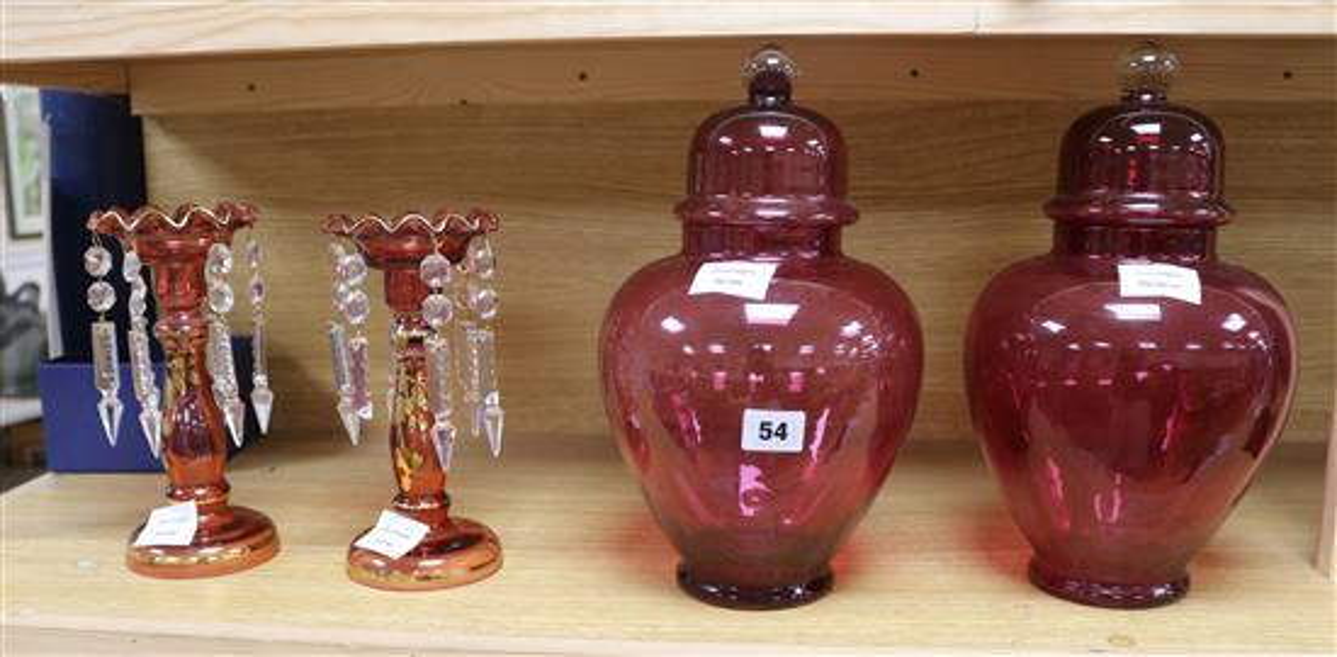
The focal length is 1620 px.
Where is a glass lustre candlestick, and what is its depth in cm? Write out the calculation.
Pixel: (419, 385)
Edges: (414, 215), (429, 585)
Size in pixels = √((429 − 414)² + (585 − 215)²) = 370 px
Actual size ≈ 24.9 cm
Depth = focal length × actual size / size in pixels = 1620 × 24.9 / 370 = 109.0 cm
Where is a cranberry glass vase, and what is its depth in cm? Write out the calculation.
Pixel: (762, 361)
Edges: (752, 604), (771, 49)
Size in pixels = √((771 − 752)² + (604 − 49)²) = 555 px
Actual size ≈ 35.4 cm
Depth = focal length × actual size / size in pixels = 1620 × 35.4 / 555 = 103.3 cm
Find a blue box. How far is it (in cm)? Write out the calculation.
Pixel: (86, 427)
Edges: (42, 424), (249, 397)
Size in pixels = √((249 − 42)² + (424 − 397)²) = 209 px
Actual size ≈ 17.1 cm
Depth = focal length × actual size / size in pixels = 1620 × 17.1 / 209 = 132.5 cm
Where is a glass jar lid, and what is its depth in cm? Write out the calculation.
Pixel: (1143, 156)
Edges: (1107, 222), (1177, 59)
Size in pixels = √((1177 − 1107)² + (222 − 59)²) = 177 px
Actual size ≈ 11.5 cm
Depth = focal length × actual size / size in pixels = 1620 × 11.5 / 177 = 105.3 cm
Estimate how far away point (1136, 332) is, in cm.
100.9
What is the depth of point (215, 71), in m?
1.372
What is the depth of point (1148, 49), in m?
1.071
